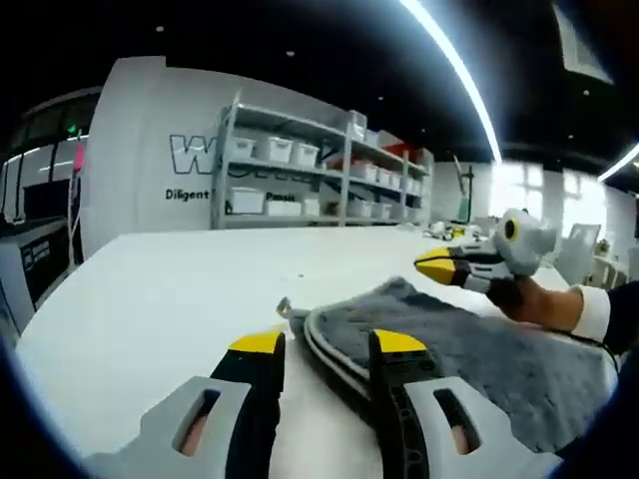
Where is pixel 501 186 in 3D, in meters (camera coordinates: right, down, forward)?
(4.774, -1.419, 4.016)

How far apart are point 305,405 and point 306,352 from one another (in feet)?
0.210

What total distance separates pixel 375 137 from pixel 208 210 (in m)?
2.676

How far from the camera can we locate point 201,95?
1.752m

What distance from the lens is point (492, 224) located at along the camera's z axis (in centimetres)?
227.3

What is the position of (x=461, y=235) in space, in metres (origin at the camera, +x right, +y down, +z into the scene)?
(0.946, -0.028, 1.223)

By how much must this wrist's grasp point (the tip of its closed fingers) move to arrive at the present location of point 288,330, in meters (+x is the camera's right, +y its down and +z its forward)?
(-0.036, 0.050, 0.090)

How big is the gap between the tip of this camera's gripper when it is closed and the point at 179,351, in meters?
0.144

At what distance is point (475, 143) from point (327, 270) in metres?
5.539

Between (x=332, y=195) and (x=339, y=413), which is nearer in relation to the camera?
(x=339, y=413)

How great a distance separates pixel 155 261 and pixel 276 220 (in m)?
1.999

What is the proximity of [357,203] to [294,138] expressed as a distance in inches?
54.80

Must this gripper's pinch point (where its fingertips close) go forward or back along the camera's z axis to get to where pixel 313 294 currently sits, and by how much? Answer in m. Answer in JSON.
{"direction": "forward", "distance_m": 0.190}

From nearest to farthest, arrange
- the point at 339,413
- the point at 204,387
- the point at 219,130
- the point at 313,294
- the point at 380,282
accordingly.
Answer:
1. the point at 204,387
2. the point at 339,413
3. the point at 313,294
4. the point at 380,282
5. the point at 219,130

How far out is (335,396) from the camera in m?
0.127

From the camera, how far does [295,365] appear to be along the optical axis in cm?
16.0

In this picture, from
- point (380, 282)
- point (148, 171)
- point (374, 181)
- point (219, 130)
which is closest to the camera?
point (380, 282)

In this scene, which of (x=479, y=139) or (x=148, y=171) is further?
(x=479, y=139)

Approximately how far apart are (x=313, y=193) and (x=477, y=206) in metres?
4.620

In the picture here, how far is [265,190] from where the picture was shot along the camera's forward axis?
2.578 m

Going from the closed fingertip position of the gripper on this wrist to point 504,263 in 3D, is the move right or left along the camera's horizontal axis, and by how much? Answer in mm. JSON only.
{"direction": "right", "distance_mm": 247}

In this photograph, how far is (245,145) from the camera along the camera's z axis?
6.152ft

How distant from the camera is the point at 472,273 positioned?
21.4cm

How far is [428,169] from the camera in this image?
454.7 cm

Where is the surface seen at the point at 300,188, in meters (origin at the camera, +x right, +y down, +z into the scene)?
(-0.326, -0.720, 2.916)

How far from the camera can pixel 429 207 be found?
16.954ft

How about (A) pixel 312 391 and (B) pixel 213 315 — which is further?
(B) pixel 213 315
